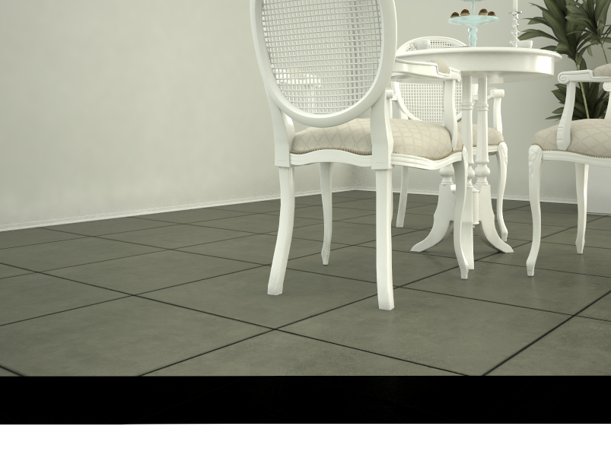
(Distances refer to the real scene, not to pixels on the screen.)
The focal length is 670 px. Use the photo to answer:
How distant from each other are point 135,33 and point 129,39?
0.06 m

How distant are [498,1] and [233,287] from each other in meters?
3.75

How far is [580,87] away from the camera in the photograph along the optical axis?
4.44 metres

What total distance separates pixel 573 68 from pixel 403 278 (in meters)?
3.09

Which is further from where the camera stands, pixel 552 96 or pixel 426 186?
pixel 426 186

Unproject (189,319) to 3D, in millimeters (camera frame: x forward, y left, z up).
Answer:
(1933, 323, -250)

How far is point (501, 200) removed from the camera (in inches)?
124

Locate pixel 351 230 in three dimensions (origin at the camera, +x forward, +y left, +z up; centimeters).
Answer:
(360, -25, -1)

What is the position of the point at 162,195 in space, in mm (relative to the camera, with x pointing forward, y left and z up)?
(4463, 940, 225)

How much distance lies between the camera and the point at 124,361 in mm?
1590

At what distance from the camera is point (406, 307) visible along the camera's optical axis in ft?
6.64

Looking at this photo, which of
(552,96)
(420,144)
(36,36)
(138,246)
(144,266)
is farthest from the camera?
(552,96)

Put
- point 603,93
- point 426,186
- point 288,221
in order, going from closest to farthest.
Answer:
point 288,221
point 603,93
point 426,186

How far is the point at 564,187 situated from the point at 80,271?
3.60m

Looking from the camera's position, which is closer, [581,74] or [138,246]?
[581,74]

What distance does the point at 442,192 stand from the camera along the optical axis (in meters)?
2.83

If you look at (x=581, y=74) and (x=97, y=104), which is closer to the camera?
(x=581, y=74)

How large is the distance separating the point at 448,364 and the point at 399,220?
7.17ft

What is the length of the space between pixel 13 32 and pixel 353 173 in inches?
128

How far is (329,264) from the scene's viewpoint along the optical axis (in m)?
2.69

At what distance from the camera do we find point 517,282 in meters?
2.34

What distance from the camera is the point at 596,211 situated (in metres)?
4.18

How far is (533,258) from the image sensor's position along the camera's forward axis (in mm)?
2413
